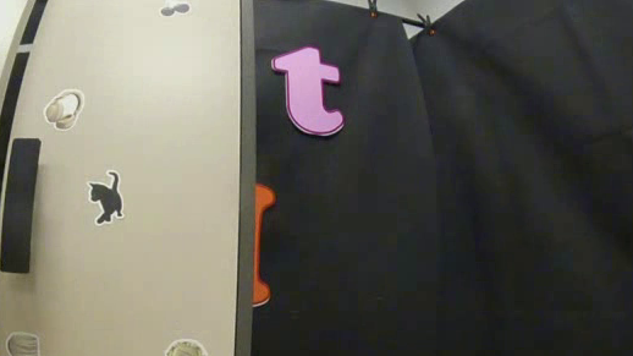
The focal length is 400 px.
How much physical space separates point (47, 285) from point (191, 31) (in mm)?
349

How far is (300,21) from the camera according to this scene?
3.500ft

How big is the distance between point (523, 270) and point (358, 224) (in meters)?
0.42

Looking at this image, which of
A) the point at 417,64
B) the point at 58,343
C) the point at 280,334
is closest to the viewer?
the point at 58,343

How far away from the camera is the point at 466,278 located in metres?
0.88

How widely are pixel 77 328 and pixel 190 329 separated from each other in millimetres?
107

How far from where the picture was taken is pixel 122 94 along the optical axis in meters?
0.36

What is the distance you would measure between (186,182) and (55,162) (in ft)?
0.43

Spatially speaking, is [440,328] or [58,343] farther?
[440,328]

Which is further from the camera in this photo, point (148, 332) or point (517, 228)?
point (517, 228)

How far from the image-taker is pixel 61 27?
1.158 ft

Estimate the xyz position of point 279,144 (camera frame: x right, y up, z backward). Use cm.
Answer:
(-8.7, 8.9, -93.1)

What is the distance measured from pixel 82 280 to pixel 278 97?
2.497 ft

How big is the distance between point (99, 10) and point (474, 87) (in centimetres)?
91.7

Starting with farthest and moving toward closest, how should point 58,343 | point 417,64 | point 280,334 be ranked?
point 417,64 → point 280,334 → point 58,343

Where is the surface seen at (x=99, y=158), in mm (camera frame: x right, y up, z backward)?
(-204, 25, -330)

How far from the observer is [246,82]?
1.356 feet

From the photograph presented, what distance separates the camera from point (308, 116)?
0.96 m

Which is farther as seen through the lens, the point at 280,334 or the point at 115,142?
the point at 280,334

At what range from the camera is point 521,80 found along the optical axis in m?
0.87

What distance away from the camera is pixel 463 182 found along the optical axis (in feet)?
3.14

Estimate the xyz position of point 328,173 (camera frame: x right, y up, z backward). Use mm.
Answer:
(29, 13, -932)

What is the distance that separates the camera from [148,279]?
12.56 inches
